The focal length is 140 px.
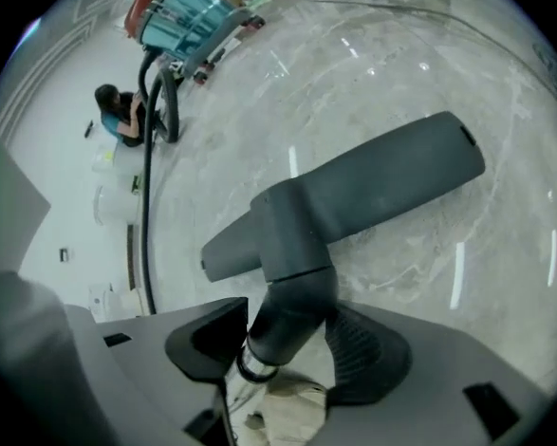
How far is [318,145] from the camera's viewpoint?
0.13 m

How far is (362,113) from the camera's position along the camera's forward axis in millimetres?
103

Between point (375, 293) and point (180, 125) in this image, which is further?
point (180, 125)

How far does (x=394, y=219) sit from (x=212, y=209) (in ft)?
0.76

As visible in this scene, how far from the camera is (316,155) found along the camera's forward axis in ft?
0.41

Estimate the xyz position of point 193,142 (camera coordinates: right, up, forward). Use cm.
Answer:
(-21.3, 20.1, 30.8)

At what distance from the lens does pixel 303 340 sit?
2.96 inches

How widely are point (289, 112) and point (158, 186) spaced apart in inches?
23.63

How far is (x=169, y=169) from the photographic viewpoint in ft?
1.35

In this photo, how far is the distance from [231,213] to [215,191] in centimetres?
5.7

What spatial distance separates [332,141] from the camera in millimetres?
118

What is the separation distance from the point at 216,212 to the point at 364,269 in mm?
202

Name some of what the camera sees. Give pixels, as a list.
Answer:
- metal ring (246, 365)
- dark grey T-shaped nozzle (356, 197)

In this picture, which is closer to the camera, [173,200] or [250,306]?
[250,306]

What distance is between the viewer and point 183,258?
0.28m

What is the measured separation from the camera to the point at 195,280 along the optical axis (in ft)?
0.78

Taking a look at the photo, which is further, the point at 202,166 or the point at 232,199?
the point at 202,166

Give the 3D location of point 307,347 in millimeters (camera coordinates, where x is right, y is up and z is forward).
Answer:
(29, -127, 116)
